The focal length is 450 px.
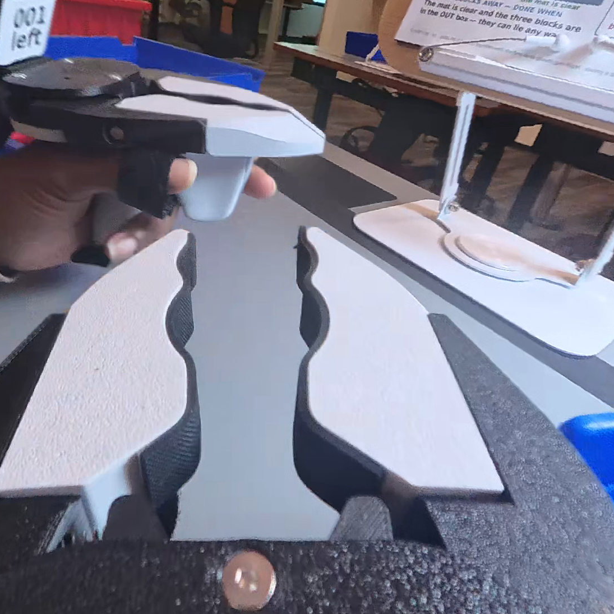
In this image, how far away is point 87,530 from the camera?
0.211 feet

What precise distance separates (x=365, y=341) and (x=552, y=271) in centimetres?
40.8

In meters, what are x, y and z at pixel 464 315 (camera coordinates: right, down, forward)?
(0.116, 0.004, 0.360)

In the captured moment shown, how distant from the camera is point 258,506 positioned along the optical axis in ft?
0.648

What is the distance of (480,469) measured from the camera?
7.1 centimetres

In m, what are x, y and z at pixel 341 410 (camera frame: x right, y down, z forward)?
(0.005, 0.016, 0.077)

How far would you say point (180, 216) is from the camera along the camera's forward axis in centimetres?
38.4

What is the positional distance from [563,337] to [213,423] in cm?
26.8

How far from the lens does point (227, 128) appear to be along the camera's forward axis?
7.14 inches

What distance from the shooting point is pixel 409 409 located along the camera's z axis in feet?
0.257

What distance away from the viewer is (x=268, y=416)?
236 millimetres

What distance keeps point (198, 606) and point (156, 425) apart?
2.8 centimetres

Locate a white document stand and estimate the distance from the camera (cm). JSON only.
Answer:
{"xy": [497, 267], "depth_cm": 41.7}

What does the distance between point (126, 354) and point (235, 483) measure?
13.9 centimetres

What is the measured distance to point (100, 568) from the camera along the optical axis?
0.051 metres
